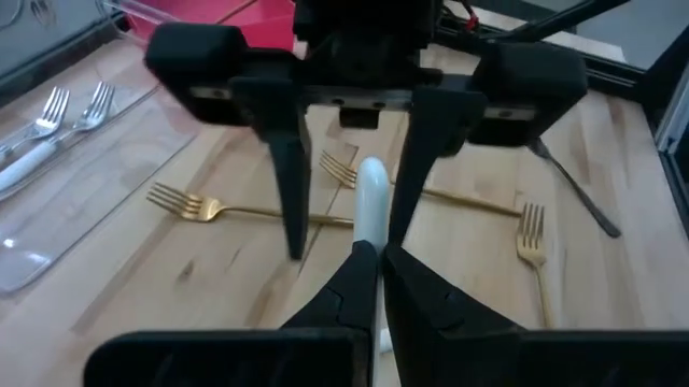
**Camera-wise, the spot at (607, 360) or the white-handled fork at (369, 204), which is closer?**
The spot at (607, 360).

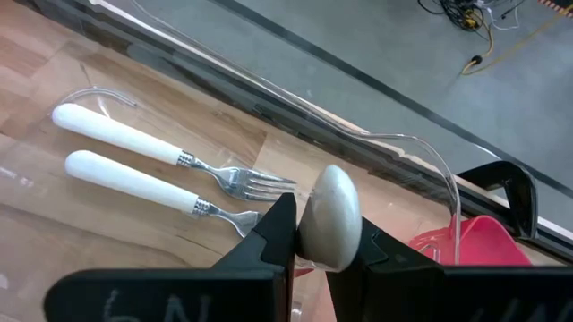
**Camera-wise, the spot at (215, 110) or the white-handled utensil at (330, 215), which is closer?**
The white-handled utensil at (330, 215).

